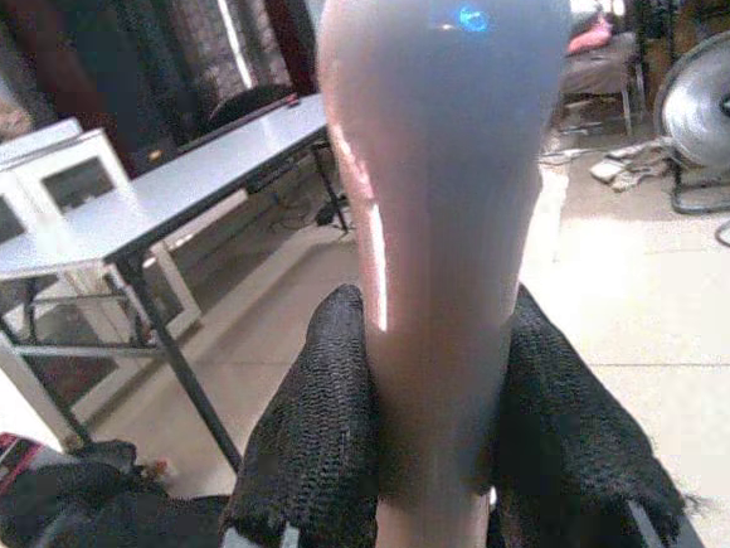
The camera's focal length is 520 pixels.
How far away from the viewer does the spot at pixel column 563, row 392 sit (centimeters)? Answer in JSON. Answer: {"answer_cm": 7}
What's the camera's distance to the spot at pixel column 568, row 365 (centimeters)? Answer in JSON. Answer: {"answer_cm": 7}
From this vantage point, how far off is the spot at pixel column 369, row 243 (centimeters)? Answer in JSON. Answer: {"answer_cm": 6}
